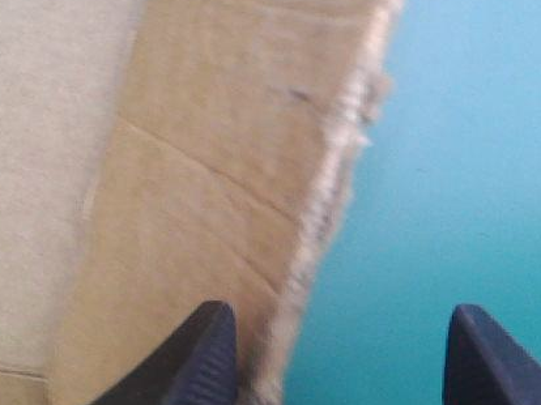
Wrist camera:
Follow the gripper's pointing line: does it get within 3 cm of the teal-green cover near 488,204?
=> No.
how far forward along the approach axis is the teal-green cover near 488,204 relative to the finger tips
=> 11.3 cm.
